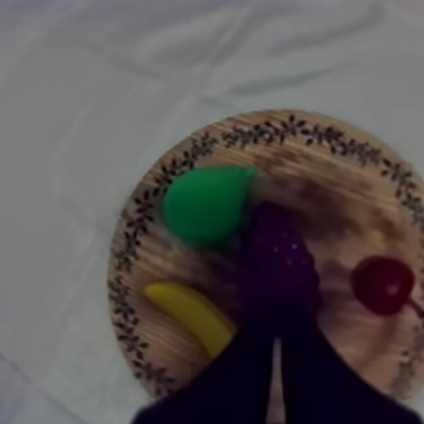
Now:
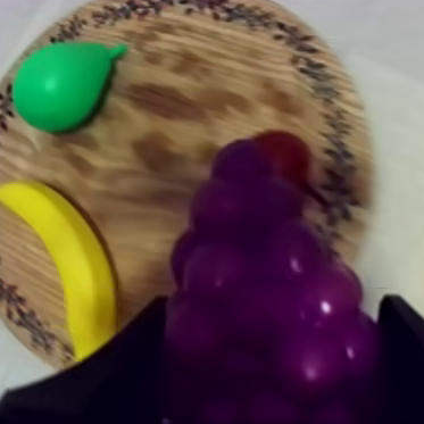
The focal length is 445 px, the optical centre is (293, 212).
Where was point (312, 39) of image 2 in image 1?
[411, 175]
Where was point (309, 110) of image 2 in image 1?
[409, 236]
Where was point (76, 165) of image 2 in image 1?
[215, 270]
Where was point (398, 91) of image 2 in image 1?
out of view
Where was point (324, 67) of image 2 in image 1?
[420, 200]
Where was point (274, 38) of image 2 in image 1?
[381, 172]
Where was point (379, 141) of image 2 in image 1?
out of view
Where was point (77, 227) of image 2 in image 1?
[228, 328]
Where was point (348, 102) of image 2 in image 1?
out of view
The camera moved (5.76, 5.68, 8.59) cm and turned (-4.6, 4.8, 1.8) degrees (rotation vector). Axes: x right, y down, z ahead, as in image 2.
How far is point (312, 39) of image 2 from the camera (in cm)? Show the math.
Same point in image 1: (411, 175)
Lens distortion: too large to triangulate
Estimated depth ≈ 30.2 cm
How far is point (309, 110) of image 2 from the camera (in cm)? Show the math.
Same point in image 1: (409, 236)
Lens distortion: small
With the camera's turn undone = (409, 236) rotated by (4.6, -4.8, -1.8) degrees = (370, 197)
Parallax in y = 197 - 110 = 87 px
Pixels from centre = 197 - 212 = -15 px
Depth = (focal length * move down - pixels from centre * move ahead) / parallax = (445 * 5.68 - (-15) * 8.59) / 87 = (2527.6 - (-128.85)) / 87 = 2656.45 / 87 = 30.5 cm
